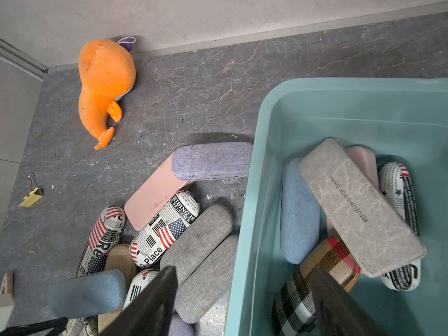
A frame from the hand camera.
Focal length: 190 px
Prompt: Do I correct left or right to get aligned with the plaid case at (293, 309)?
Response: Right.

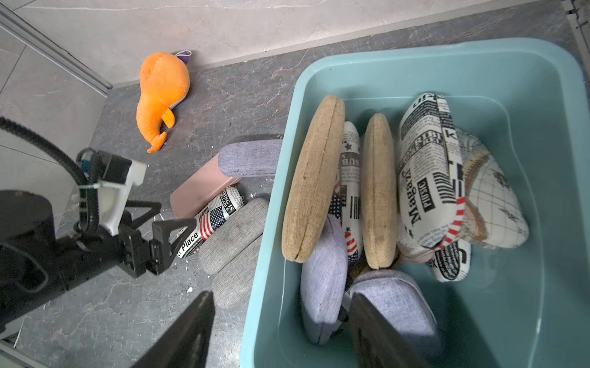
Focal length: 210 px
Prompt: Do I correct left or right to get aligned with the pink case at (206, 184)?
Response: Left.

